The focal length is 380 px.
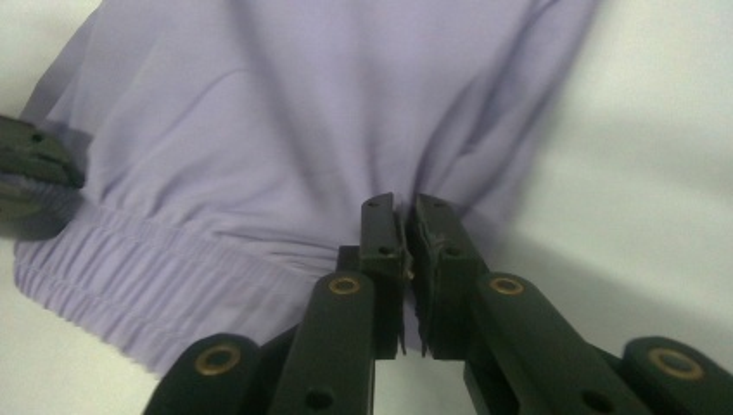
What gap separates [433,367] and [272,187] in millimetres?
81

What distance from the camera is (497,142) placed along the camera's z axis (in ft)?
0.332

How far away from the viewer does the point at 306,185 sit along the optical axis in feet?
0.433

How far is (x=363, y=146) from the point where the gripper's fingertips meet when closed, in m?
0.033

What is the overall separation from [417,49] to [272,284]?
0.090 metres

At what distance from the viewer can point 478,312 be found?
6.8 centimetres

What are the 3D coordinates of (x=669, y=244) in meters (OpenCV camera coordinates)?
(0.082, 0.010, 0.100)

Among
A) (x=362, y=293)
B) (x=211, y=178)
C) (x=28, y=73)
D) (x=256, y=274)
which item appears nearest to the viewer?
(x=362, y=293)

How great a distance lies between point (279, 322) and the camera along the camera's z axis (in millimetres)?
117

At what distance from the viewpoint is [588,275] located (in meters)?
0.103

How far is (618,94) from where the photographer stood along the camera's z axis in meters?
0.116

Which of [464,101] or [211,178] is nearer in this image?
[464,101]

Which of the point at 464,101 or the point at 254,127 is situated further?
the point at 254,127

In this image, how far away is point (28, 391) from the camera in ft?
0.485

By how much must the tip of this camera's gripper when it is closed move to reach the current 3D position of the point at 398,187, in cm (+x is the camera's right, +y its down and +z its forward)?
(0.1, -1.4, 0.0)

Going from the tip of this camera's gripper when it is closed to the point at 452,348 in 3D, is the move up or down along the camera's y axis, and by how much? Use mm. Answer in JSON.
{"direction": "down", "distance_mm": 21}

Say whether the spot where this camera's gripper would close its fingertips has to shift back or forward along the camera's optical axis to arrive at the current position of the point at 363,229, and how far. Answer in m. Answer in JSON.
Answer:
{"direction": "back", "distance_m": 0.024}

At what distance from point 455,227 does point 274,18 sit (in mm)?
124

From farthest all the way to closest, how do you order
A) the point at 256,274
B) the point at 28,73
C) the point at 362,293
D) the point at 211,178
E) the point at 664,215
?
the point at 28,73 → the point at 211,178 → the point at 256,274 → the point at 664,215 → the point at 362,293

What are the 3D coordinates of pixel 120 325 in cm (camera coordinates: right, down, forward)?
(-9.0, 4.3, 13.7)

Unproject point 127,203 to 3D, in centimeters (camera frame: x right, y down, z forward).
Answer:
(-10.3, -0.2, 16.1)

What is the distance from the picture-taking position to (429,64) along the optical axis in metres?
0.116

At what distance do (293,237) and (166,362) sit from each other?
0.058 metres

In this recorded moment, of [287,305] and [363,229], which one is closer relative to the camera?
[363,229]

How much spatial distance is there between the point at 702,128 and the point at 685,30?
0.035 meters

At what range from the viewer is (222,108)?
0.154 m

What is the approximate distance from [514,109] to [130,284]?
14.8 cm
